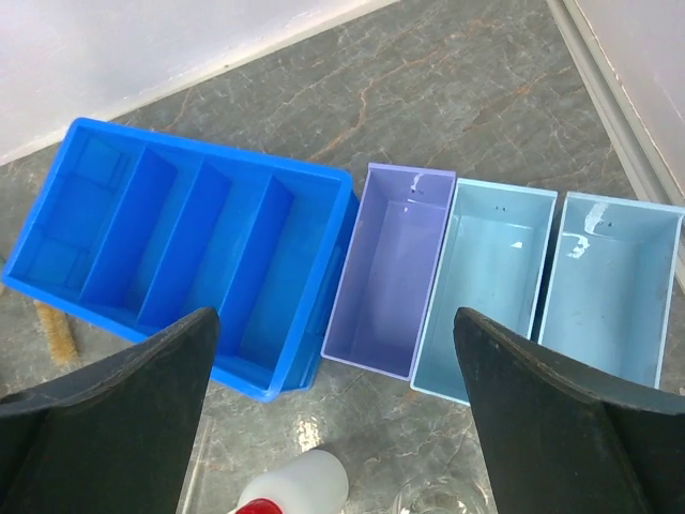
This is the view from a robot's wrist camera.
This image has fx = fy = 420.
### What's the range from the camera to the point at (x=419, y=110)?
around 442 millimeters

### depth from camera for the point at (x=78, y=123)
around 462 millimeters

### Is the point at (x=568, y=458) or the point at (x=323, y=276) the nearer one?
the point at (x=568, y=458)

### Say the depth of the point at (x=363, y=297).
around 405 millimeters

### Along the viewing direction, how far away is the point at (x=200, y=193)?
around 434 millimeters

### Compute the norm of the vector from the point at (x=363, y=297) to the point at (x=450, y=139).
around 182 millimeters

